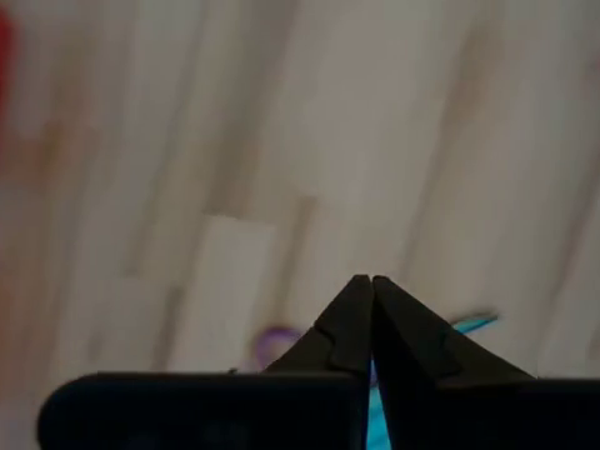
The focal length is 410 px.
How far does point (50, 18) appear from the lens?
0.227m

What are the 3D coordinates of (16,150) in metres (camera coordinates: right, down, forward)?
(-0.154, -0.041, 0.237)

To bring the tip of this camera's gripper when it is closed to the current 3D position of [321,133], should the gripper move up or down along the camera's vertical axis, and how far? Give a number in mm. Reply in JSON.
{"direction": "up", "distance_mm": 78}

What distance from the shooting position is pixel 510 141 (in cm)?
27.4

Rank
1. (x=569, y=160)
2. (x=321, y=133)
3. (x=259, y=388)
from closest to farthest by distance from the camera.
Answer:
(x=259, y=388) < (x=321, y=133) < (x=569, y=160)

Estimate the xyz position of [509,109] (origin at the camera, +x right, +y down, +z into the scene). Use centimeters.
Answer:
(14.7, -8.1, 27.0)

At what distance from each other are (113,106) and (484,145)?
237 millimetres

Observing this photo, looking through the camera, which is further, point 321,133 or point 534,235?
point 534,235

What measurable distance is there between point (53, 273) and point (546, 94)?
34.3 cm

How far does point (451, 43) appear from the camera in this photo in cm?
25.6

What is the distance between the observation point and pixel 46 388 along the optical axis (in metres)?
0.264

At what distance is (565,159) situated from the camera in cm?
28.3

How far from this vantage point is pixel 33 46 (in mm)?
229

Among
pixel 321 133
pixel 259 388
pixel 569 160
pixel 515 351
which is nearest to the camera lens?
pixel 259 388

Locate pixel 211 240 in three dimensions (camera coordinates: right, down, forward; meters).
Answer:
(-0.054, 0.010, 0.260)

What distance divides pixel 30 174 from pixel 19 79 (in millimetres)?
50

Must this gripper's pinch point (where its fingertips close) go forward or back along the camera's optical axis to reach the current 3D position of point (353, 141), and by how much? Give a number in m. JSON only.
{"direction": "forward", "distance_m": 0.152}

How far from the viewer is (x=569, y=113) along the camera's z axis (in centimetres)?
27.6

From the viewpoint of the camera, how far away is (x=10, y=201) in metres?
0.242

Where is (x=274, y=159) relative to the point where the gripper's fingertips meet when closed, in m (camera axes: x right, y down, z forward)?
(-0.036, -0.061, 0.148)

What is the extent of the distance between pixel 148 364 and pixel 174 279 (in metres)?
0.060

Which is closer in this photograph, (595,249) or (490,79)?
(490,79)

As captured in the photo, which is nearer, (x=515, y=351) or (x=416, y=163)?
(x=416, y=163)

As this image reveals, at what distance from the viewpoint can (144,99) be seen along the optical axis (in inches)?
9.46

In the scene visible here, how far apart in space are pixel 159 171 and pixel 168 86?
0.161 feet

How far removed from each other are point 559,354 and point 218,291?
11.05 inches

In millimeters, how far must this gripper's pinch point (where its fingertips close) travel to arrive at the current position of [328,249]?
164
